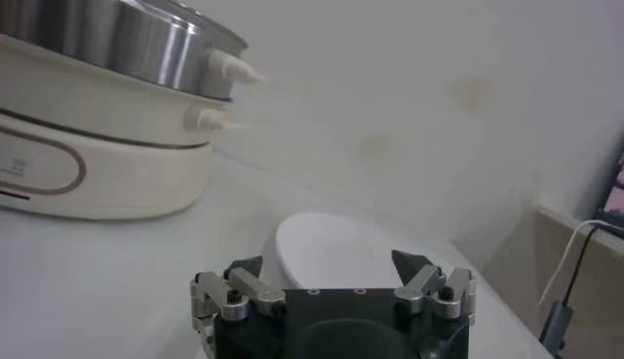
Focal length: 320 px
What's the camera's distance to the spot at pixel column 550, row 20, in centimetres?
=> 65.2 centimetres.
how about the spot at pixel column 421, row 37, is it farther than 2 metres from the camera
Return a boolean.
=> False
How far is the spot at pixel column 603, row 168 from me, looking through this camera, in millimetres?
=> 707 millimetres.
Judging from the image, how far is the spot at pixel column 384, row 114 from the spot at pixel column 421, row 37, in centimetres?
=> 17.2 centimetres.
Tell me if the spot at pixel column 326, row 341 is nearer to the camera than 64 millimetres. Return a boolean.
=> False
